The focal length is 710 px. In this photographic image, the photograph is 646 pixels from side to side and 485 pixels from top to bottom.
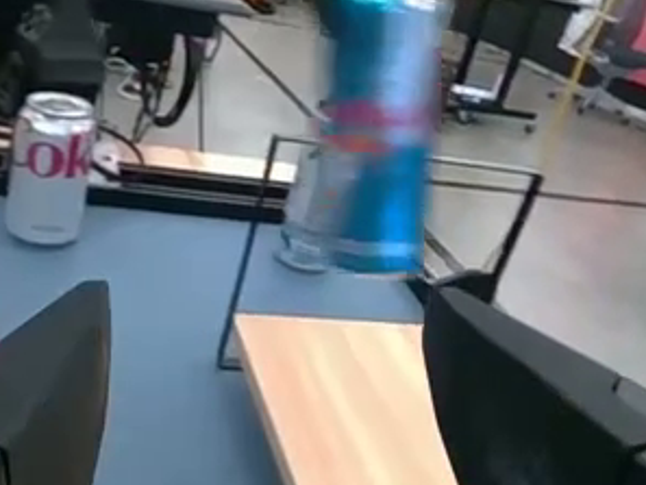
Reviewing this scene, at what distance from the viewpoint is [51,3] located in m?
0.589

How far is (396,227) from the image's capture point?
35.0cm

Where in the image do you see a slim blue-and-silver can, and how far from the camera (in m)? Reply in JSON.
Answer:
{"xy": [383, 120], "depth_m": 0.326}

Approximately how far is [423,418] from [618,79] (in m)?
5.485

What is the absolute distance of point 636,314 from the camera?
113.13 inches

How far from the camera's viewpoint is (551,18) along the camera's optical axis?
16.612 ft

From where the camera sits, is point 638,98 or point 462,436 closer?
point 462,436

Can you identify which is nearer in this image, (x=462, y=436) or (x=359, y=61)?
(x=462, y=436)

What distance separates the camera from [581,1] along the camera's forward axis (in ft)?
16.197

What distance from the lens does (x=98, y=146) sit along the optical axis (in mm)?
747

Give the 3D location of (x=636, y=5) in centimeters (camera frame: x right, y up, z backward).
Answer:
(211.0, 163.3, -514.0)

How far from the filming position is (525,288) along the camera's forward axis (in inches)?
110.06

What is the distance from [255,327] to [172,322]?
8.9 centimetres

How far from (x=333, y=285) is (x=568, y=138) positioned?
4.692 metres

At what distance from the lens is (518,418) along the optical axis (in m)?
0.084

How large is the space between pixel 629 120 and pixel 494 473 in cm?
616.2

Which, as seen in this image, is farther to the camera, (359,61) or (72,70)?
(72,70)

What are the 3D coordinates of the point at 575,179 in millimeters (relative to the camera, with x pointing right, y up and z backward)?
(1369, 358, -4180)
